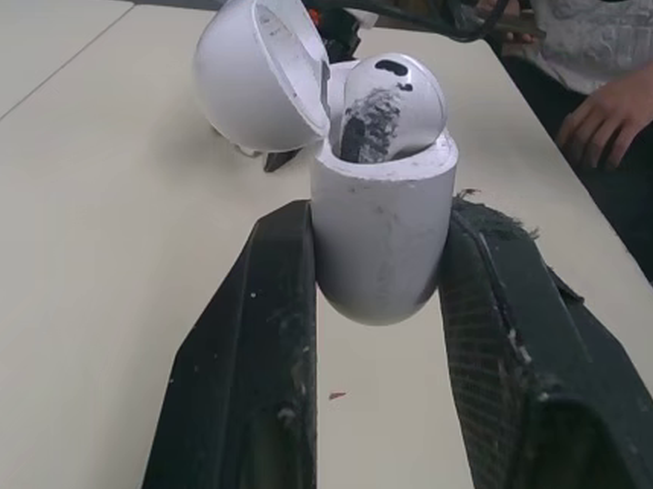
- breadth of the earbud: 1.4 cm.
